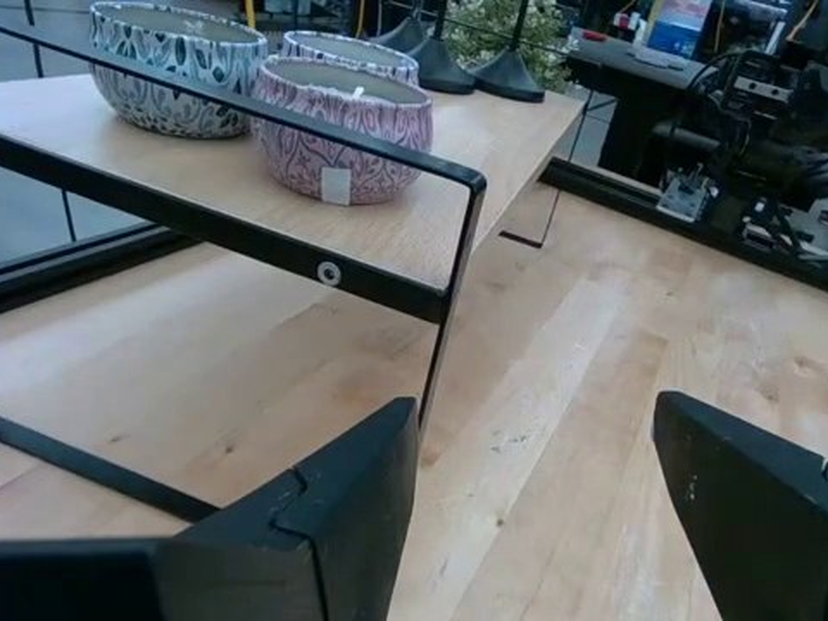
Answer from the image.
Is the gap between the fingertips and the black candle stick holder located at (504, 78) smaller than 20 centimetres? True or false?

False

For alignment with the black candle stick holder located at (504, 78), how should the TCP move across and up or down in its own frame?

Right 0.7 centimetres and up 8.1 centimetres

